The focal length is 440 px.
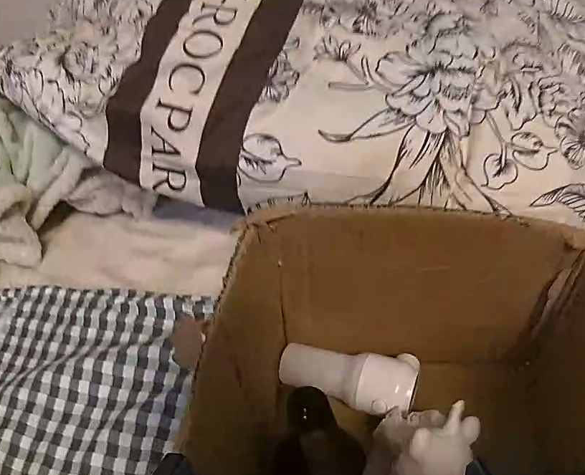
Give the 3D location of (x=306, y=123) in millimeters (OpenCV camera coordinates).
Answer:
(10, -96, 361)

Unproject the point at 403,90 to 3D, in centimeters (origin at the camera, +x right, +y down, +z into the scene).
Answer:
(9.2, -13.1, 36.3)

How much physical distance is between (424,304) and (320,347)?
0.09 m

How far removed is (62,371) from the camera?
0.34 meters

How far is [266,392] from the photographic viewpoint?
260mm

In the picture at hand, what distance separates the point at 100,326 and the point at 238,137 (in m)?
0.21

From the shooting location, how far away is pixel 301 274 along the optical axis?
280 millimetres

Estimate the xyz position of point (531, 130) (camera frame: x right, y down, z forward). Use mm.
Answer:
(219, -114, 369)

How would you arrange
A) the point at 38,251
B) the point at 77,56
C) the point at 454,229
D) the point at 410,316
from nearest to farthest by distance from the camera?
the point at 454,229 → the point at 410,316 → the point at 77,56 → the point at 38,251

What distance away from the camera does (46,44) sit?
415mm

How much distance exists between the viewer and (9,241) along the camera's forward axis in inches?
17.48

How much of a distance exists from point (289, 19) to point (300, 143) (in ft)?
0.41

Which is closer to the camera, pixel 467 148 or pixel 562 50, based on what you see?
pixel 467 148

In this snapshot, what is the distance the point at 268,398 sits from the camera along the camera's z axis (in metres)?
0.26

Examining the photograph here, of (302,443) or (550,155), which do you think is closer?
(302,443)

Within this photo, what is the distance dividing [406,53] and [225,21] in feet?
0.53

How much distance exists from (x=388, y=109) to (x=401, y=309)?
0.17 metres

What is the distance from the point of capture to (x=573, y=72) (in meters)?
0.47

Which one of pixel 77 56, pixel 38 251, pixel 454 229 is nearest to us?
pixel 454 229

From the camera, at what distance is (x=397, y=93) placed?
0.36 metres

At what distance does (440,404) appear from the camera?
11.76 inches

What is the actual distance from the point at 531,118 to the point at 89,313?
1.500 feet

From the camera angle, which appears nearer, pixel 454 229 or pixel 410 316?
pixel 454 229
